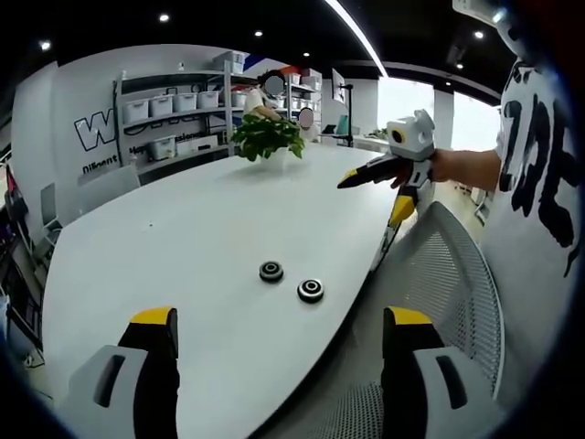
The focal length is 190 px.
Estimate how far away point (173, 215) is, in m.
0.565
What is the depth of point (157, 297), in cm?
28.4
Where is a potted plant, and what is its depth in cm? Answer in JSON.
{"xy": [262, 137], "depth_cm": 84.2}
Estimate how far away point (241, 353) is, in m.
0.218
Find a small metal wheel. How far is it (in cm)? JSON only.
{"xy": [312, 290], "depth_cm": 29.8}
